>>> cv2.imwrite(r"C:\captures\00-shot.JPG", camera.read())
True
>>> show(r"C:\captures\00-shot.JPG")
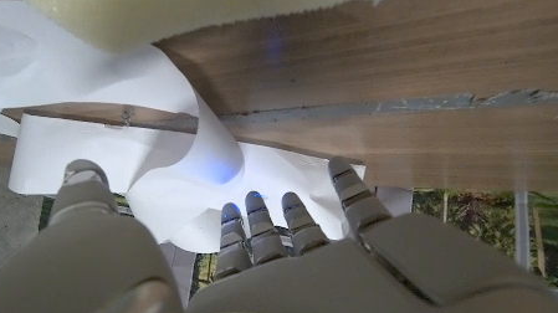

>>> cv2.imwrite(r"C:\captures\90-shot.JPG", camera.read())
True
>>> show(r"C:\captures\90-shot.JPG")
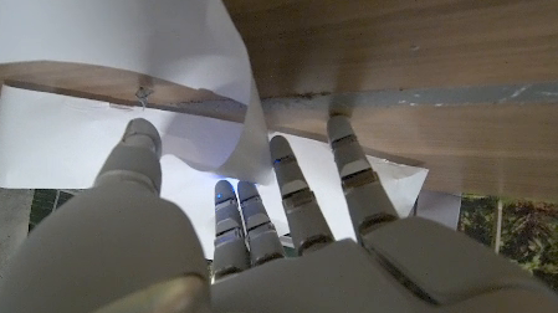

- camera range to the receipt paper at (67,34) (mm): 106
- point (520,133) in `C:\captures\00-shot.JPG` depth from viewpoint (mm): 221
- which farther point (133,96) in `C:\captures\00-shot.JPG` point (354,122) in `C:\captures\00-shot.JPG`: point (354,122) in `C:\captures\00-shot.JPG`
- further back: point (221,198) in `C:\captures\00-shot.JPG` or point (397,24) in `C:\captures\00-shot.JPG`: point (221,198) in `C:\captures\00-shot.JPG`
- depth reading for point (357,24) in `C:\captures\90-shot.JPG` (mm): 109
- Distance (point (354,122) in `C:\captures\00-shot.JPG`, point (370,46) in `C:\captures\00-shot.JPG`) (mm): 86
